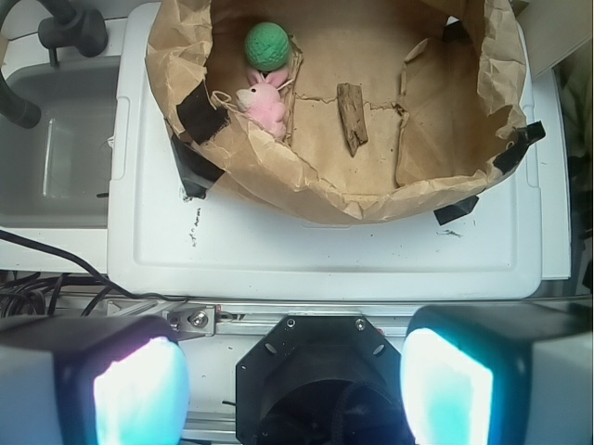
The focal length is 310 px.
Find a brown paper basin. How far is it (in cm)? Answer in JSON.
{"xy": [306, 190], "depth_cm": 15.5}
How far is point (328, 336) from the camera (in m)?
0.26
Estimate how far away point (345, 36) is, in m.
0.29
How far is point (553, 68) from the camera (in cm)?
28.3
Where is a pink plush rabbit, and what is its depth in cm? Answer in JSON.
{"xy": [264, 105], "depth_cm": 25.0}
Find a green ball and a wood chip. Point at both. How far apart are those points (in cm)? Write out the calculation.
Green ball: pixel (268, 44), depth ~ 25.0 cm
Wood chip: pixel (352, 116), depth ~ 27.2 cm
Offset across the image ~ 9.1 cm
Depth offset = 27.2 - 25.0 = 2.2 cm
Distance = sqrt(offset across the image**2 + depth offset**2) = sqrt(9.1**2 + 2.2**2) = 9.4 cm
